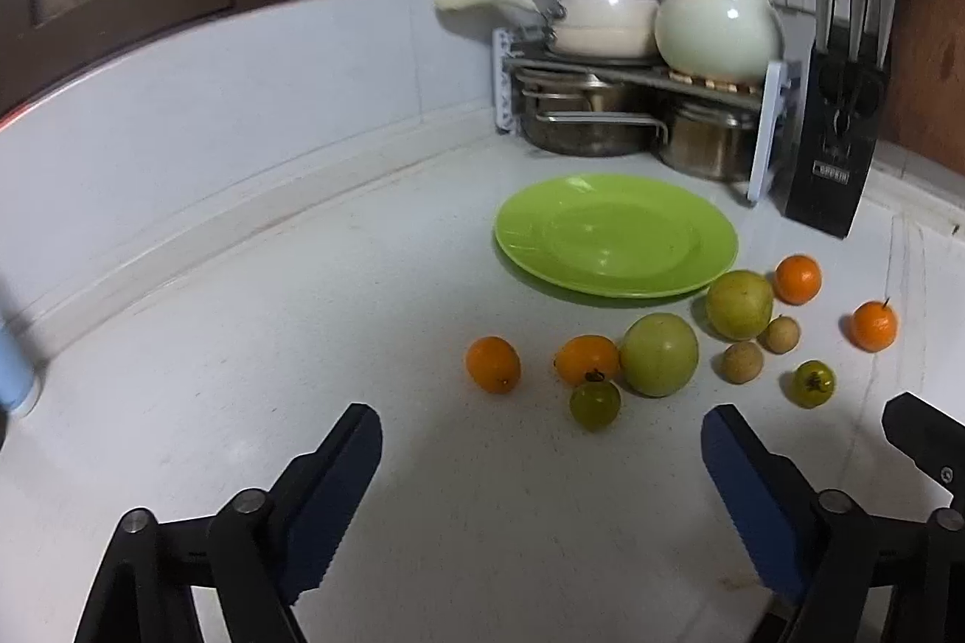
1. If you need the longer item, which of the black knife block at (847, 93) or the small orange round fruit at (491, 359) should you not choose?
The small orange round fruit.
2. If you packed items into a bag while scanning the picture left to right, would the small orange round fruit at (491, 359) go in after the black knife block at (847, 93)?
No.
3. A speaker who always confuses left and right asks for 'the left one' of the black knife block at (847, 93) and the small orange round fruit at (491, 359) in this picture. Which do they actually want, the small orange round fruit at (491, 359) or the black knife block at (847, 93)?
The black knife block.
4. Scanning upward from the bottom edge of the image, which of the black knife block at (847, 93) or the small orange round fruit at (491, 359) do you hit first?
The small orange round fruit.
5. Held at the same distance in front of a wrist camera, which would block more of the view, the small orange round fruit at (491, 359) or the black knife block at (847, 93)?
The black knife block.
